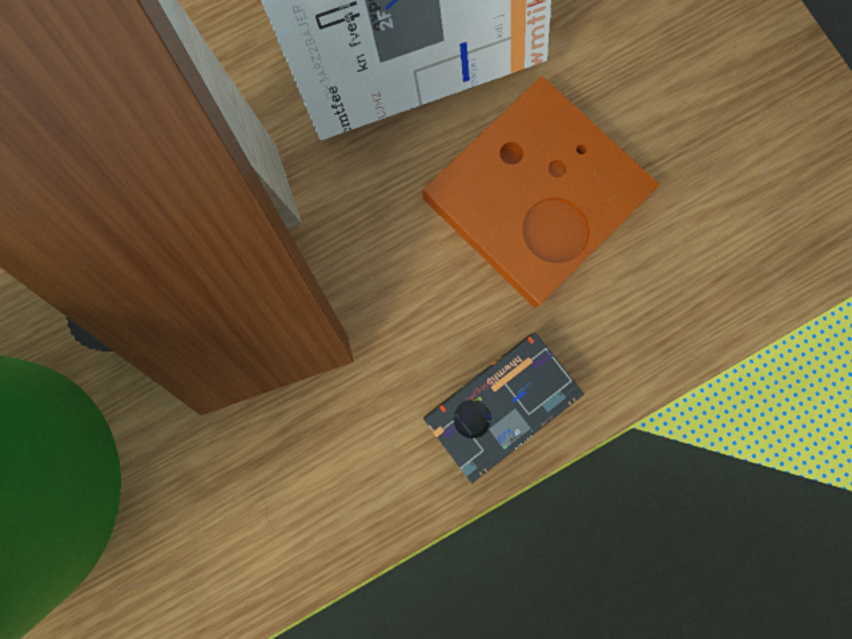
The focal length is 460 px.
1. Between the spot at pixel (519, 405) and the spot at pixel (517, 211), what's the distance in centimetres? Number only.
12
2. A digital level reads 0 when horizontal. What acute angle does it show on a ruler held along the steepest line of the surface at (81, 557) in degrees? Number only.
82
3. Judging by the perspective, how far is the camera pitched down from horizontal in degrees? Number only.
84
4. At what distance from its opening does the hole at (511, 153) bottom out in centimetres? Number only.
1
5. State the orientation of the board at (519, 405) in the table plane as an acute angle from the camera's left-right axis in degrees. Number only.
37
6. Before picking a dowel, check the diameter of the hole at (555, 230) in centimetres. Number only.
4
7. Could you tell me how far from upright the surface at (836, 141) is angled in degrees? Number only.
90
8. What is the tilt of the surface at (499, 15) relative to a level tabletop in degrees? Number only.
64
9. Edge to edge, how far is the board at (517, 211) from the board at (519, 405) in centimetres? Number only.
2
